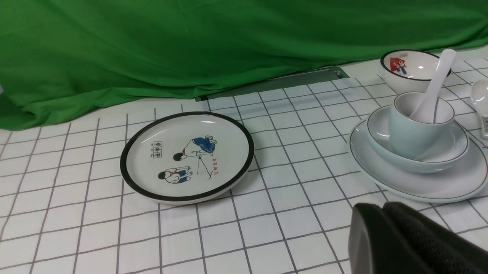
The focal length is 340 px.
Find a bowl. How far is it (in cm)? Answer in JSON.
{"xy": [409, 66], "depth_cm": 64.6}
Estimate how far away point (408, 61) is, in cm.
64.8
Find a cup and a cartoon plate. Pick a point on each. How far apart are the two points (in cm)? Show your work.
Cup: pixel (414, 134), depth ≈ 43.6 cm
Cartoon plate: pixel (188, 154), depth ≈ 50.7 cm
Gap in the image plane ≈ 29.7 cm
Depth gap = 50.7 - 43.6 = 7.1 cm
Straight-line distance = √(gap in the image plane² + depth gap²) = √(29.7² + 7.1²) = 30.5 cm
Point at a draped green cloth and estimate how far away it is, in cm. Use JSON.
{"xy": [99, 53], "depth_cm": 58.7}
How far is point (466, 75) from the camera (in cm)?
68.8
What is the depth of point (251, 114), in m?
0.585
